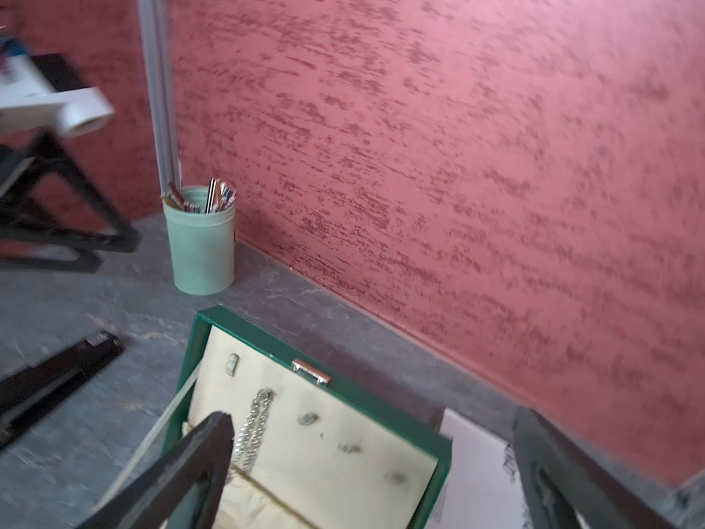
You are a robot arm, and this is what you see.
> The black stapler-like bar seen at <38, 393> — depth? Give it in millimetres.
Maybe 355 millimetres.
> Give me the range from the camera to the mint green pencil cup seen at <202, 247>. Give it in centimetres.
Approximately 51.8 centimetres.
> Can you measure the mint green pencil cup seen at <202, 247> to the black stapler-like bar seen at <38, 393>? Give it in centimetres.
It comes to 25.1 centimetres.
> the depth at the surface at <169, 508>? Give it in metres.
Roughly 0.071 metres from the viewpoint.
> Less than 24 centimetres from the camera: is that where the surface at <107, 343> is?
No.
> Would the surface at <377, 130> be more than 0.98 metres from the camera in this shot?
No.
